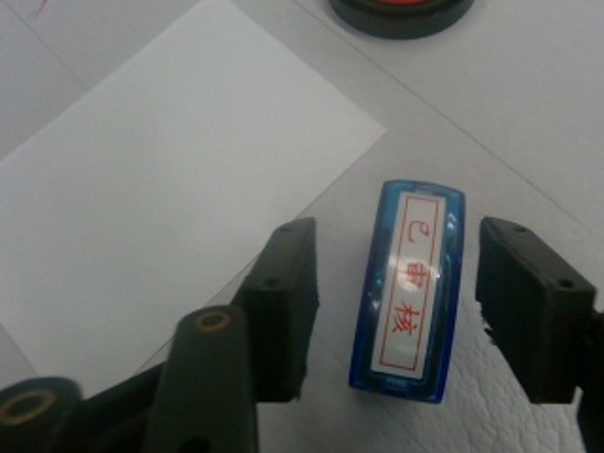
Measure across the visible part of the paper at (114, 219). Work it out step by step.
True size ≈ 14.6 cm
Opposite edges: (3, 325), (287, 54)
Apparent size = √((287 - 3)² + (325 - 54)²) = 393 px
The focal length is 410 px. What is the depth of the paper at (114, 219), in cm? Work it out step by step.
Depth = focal length × true size / apparent size = 410 × 14.6 / 393 = 15.2 cm
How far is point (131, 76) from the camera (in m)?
0.173
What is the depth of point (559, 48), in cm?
16.5
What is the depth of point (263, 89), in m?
0.167
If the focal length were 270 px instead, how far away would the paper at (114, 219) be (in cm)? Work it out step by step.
Depth = focal length × true size / apparent size = 270 × 14.6 / 393 = 10.0 cm
